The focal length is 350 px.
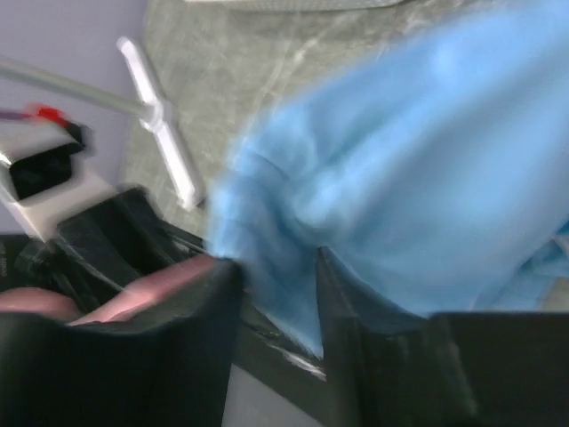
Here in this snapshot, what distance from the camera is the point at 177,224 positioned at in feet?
1.86

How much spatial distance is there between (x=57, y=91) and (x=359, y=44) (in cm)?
38.8

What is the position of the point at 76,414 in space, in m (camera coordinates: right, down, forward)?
(-0.026, 0.024, 0.042)

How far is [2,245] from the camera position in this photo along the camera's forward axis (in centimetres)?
25.8

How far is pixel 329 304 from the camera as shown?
9.3 centimetres

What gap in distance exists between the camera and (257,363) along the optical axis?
44.2 centimetres

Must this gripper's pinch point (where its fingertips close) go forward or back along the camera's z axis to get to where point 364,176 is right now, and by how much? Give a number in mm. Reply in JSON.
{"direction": "forward", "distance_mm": 20}

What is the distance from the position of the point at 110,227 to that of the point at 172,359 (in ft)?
0.64

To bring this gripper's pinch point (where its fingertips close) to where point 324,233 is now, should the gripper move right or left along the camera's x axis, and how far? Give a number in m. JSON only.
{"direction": "right", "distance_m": 0.020}

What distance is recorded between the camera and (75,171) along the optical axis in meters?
0.24

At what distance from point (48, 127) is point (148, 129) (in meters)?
0.38

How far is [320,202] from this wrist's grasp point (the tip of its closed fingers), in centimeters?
3.3

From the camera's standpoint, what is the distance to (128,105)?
52.8 centimetres

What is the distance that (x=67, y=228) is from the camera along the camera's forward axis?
215 mm

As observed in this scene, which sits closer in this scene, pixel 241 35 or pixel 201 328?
pixel 201 328

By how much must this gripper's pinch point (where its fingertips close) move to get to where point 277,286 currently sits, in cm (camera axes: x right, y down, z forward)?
(0.0, 1.3, -0.2)

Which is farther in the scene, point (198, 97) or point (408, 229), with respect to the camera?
point (198, 97)

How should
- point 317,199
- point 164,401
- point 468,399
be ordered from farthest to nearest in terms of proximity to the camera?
point 317,199, point 164,401, point 468,399

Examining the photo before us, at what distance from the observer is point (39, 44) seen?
0.57 meters

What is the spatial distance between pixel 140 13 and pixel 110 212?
1.961 feet

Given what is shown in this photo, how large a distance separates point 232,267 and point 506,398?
10.0 cm

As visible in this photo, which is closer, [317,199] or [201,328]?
[201,328]

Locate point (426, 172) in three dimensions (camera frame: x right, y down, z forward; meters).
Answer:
(0.071, -0.021, 0.183)

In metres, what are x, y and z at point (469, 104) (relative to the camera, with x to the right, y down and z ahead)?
(0.091, -0.055, 0.177)

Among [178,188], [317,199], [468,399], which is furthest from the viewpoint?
[178,188]

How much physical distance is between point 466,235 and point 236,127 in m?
0.36

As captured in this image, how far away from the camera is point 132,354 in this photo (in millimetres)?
49
